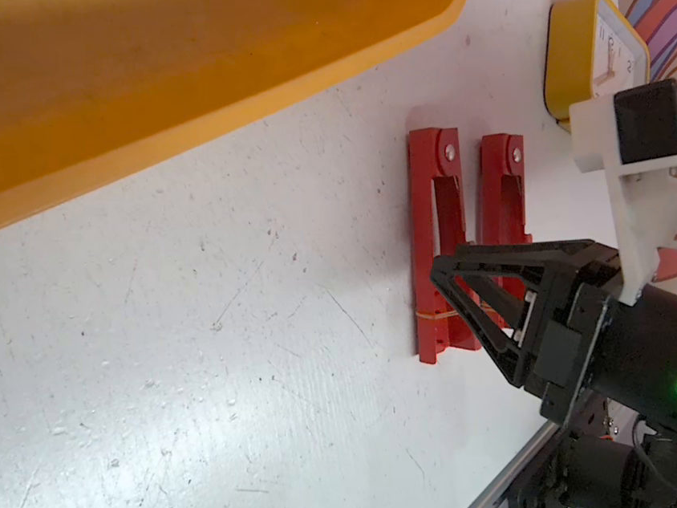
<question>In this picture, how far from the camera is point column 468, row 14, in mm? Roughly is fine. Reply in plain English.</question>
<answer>390mm.</answer>
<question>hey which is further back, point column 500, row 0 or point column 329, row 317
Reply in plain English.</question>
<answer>Point column 500, row 0 is further.</answer>
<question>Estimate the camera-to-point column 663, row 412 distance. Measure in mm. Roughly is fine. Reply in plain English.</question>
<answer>Approximately 232mm.</answer>
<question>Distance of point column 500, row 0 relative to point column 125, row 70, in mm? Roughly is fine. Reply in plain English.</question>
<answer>approx 312mm</answer>
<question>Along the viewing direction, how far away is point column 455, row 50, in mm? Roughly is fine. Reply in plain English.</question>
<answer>379mm from the camera.</answer>
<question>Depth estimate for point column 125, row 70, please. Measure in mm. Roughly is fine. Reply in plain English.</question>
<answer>It's roughly 223mm from the lens.</answer>
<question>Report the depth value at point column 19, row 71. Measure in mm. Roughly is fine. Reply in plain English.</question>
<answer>198mm or so.</answer>
